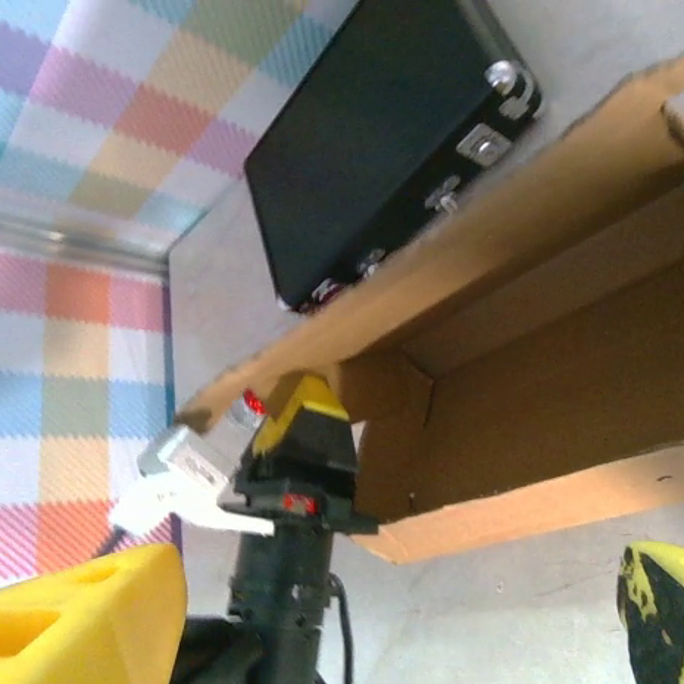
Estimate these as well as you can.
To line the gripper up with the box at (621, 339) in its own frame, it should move 6 inches right and 3 inches down.
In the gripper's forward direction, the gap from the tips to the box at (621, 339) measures 10 inches.
